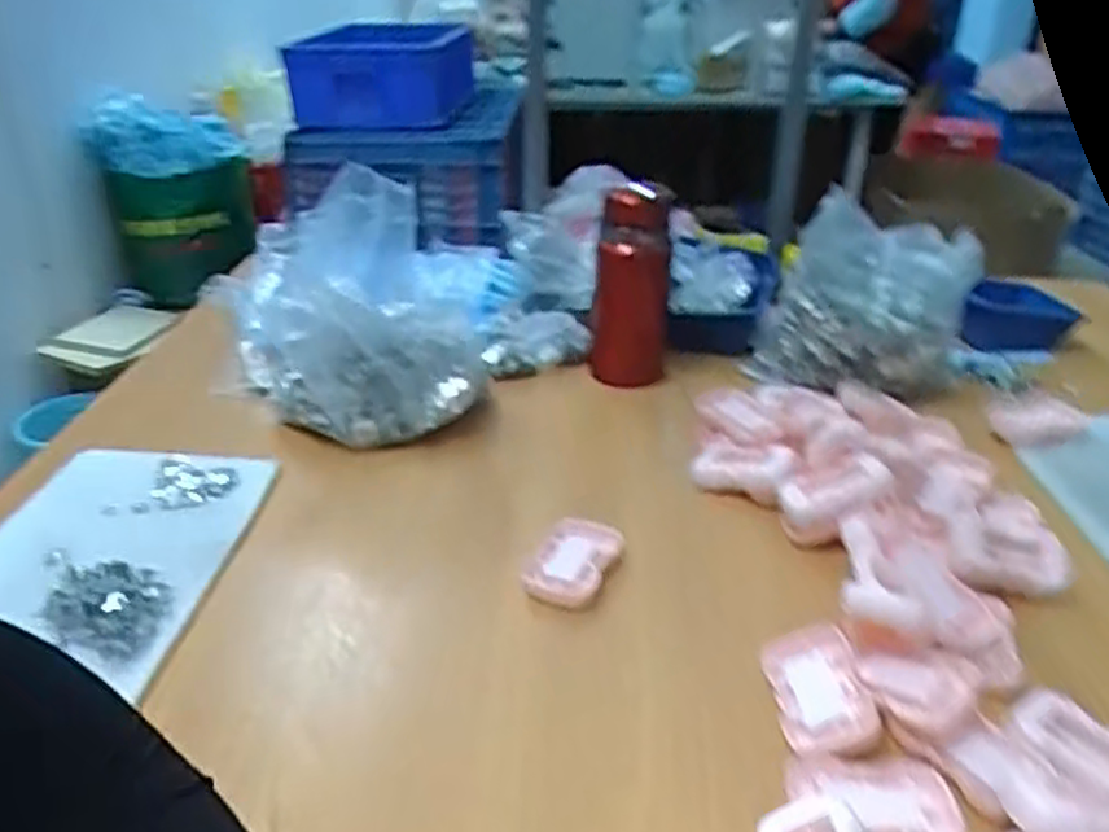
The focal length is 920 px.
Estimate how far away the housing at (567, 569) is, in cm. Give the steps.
Edge pixels: (598, 521), (547, 604)
Actual span ~ 7.4 cm
Span in the image = sqrt((598 - 547)**2 + (604 - 521)**2) = 97 px
Depth = focal length * actual span / span in the image = 920 * 7.4 / 97 = 70.2 cm
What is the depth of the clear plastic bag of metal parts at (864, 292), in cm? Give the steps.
Edge pixels: (842, 188), (780, 381)
Actual span ~ 22.3 cm
Span in the image = sqrt((842 - 780)**2 + (381 - 188)**2) = 203 px
Depth = focal length * actual span / span in the image = 920 * 22.3 / 203 = 101.1 cm
